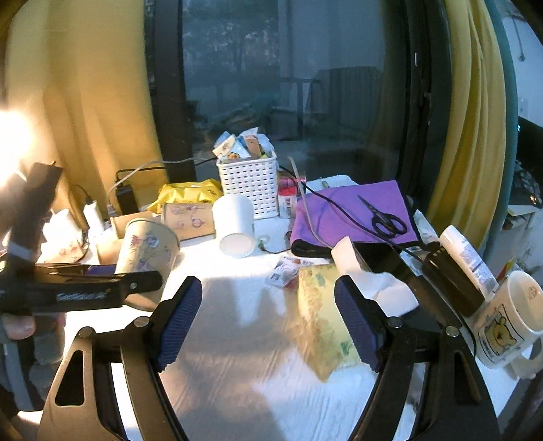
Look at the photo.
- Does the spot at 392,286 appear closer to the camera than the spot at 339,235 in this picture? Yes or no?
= yes
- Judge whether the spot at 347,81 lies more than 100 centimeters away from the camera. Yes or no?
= no
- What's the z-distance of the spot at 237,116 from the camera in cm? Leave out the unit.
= 51.2
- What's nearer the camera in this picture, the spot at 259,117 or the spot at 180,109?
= spot at 180,109
